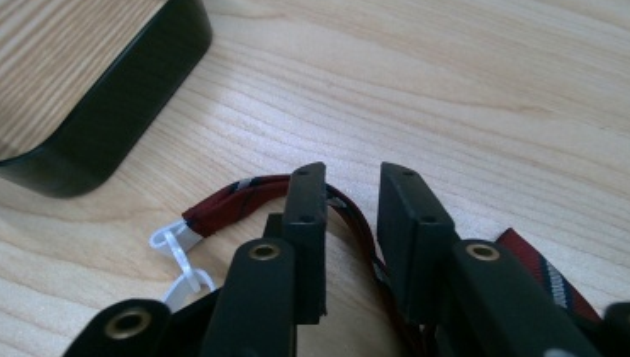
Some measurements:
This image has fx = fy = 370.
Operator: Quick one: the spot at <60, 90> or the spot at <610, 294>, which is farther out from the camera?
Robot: The farther one is the spot at <60, 90>.
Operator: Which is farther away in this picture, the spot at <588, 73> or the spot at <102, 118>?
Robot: That would be the spot at <588, 73>.
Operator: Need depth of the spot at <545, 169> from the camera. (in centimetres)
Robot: Looks like 12.7 cm.
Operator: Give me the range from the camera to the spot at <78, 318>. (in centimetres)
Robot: 11.6 cm from the camera.
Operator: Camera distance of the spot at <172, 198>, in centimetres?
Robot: Approximately 13.0 cm.
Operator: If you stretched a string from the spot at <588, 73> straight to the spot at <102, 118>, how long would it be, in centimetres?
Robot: Somewhere around 17.7 cm.
